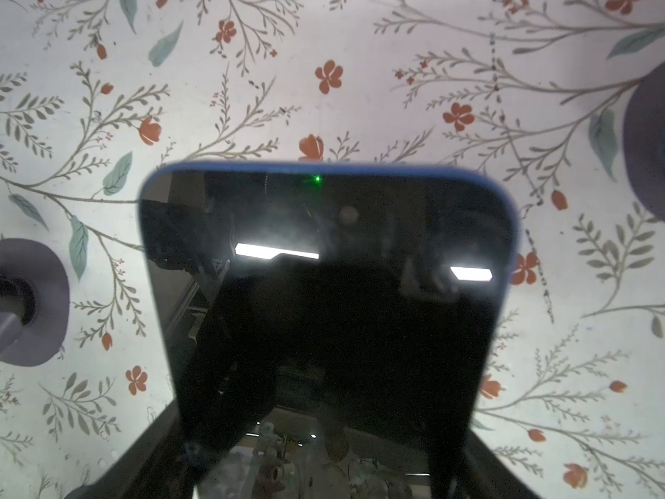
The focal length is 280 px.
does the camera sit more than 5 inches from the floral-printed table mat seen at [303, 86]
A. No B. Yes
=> B
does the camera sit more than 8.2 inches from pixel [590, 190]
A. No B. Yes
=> A
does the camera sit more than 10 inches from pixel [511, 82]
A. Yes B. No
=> B
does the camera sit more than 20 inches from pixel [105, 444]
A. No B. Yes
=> A
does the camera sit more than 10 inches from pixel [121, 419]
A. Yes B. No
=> B
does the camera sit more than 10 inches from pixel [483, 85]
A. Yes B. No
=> B
